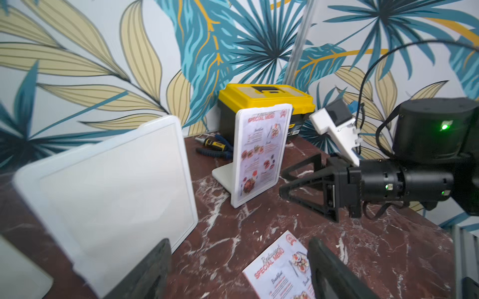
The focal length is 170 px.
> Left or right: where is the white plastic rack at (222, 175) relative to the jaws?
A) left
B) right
A) left
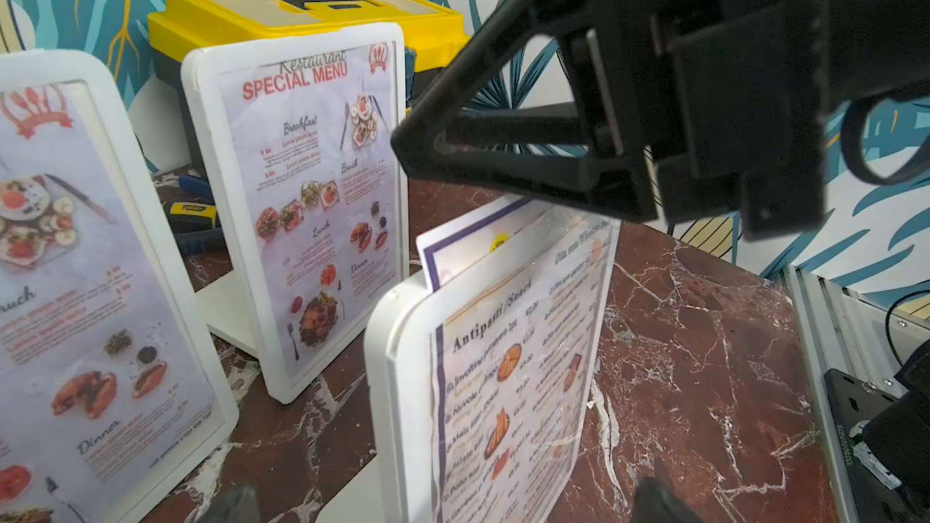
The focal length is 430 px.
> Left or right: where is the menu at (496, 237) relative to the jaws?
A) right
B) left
A) right
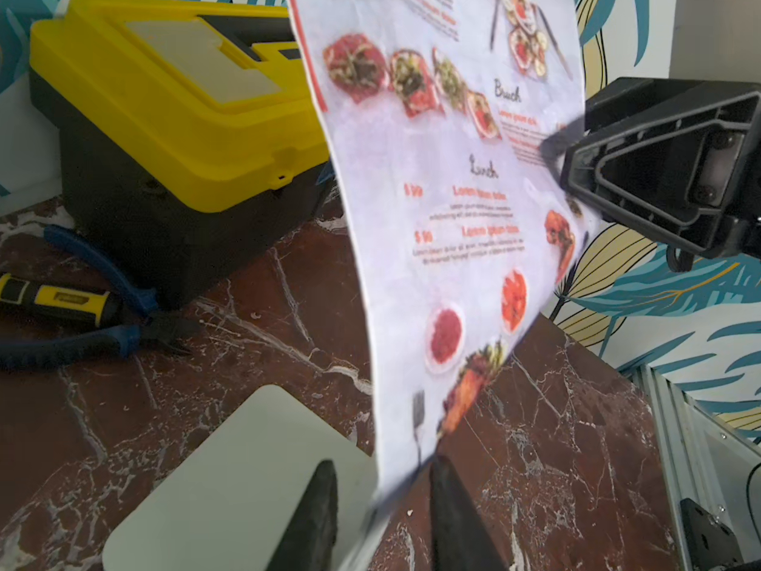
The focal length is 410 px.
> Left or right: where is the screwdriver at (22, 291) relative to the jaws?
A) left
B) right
A) left
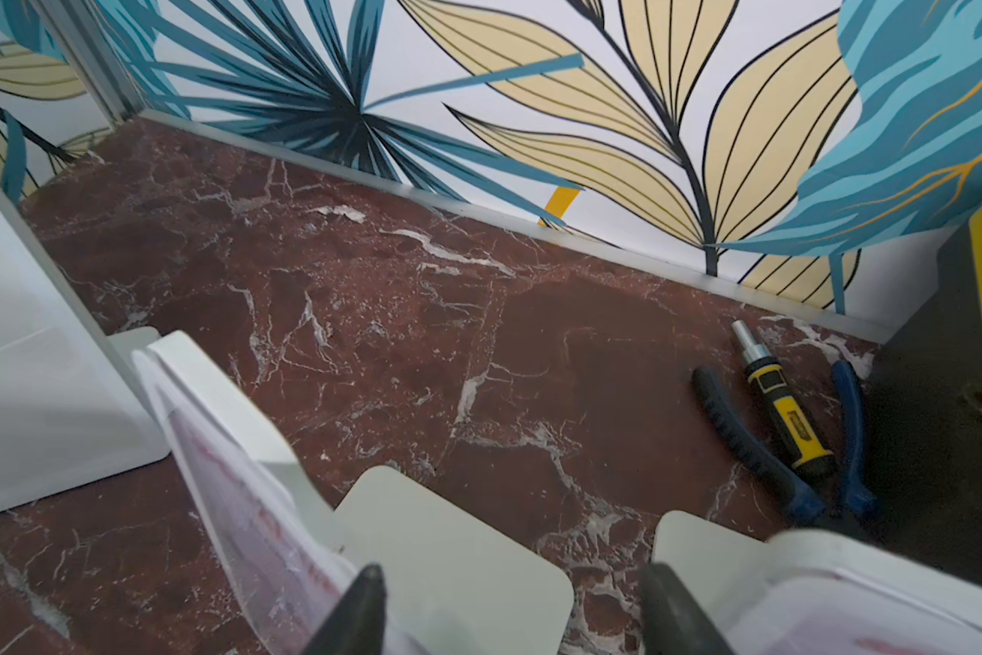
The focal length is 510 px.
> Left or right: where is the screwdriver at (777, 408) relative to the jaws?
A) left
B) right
B) right
